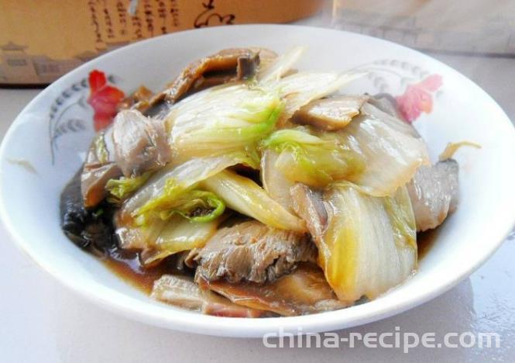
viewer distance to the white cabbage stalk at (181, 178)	30.8 centimetres
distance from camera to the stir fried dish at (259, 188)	29.9 centimetres
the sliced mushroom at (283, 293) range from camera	28.3 centimetres
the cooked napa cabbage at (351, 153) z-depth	29.5 centimetres
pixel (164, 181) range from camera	31.3 centimetres
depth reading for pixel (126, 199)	32.1 centimetres
